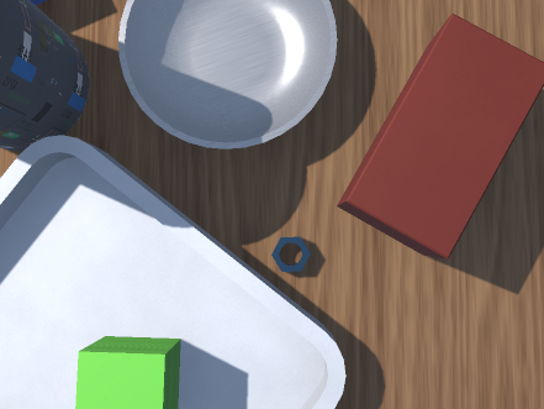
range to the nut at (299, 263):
10.9 inches
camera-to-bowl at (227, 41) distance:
11.3 inches
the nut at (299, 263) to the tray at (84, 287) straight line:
4.1 inches
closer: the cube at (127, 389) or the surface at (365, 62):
the cube at (127, 389)
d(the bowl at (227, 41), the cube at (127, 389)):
6.6 inches
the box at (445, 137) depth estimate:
9.4 inches
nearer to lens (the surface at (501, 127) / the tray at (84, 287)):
the surface at (501, 127)
